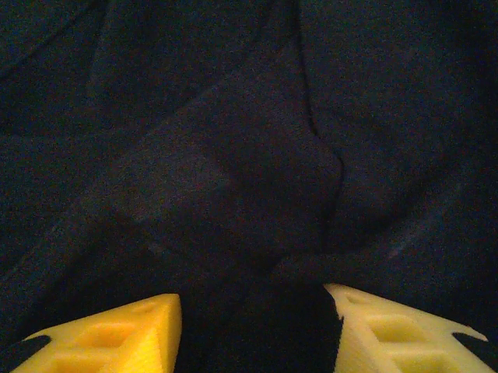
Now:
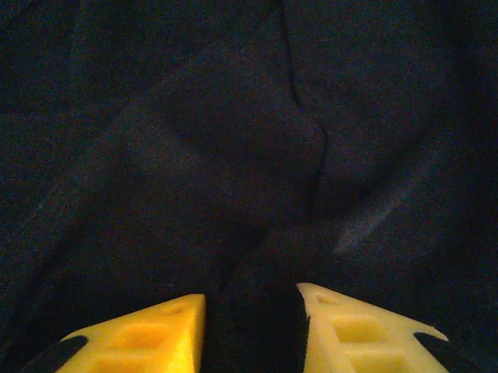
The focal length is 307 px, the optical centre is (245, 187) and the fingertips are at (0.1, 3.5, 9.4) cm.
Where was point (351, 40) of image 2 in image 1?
[370, 68]
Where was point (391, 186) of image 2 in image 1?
[411, 220]
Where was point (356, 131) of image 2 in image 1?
[375, 160]
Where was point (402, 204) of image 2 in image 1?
[426, 236]
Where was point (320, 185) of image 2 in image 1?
[336, 214]
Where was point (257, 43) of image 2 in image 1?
[274, 70]
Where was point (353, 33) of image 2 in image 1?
[372, 60]
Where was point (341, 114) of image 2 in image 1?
[359, 142]
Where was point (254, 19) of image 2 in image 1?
[272, 45]
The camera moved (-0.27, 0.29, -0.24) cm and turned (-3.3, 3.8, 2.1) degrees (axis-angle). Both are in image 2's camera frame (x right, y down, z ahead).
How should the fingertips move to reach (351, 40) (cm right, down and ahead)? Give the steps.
Match in image 1: (370, 68)
Lens distortion: small
With the camera's turn undone = (370, 68) rotated by (3.3, -3.8, -2.1) degrees = (345, 46)
Shift in x = 345 - 351 = -6 px, too small to triangulate
Estimated depth ~ 10.5 cm
Right of the camera = (x - centre x) * depth / focal length = (351 - 245) * 10.5 / 307 = 3.6 cm
Down from the camera = (y - centre y) * depth / focal length = (40 - 187) * 10.5 / 307 = -5.0 cm
From the fingertips = (right, down, depth) - fingertips = (3.6, -5.0, 10.5) - (0.1, 3.5, 9.4) = (3.5, -8.5, 1.1) cm
Is that point where the fingertips would close? no
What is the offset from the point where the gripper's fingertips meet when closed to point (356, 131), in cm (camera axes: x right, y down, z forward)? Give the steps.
Match in image 1: (375, 160)
Lens distortion: small
With the camera's turn undone = (375, 160) rotated by (3.3, -3.8, -2.1) degrees = (351, 139)
Shift in y = 139 - 131 = 8 px, too small to triangulate
Estimated depth ~ 10.4 cm
Right of the camera = (x - centre x) * depth / focal length = (356 - 245) * 10.4 / 307 = 3.8 cm
Down from the camera = (y - centre y) * depth / focal length = (131 - 187) * 10.4 / 307 = -1.9 cm
From the fingertips = (right, down, depth) - fingertips = (3.8, -1.9, 10.4) - (0.1, 3.5, 9.4) = (3.7, -5.4, 1.0) cm
Is that point where the fingertips would close? no
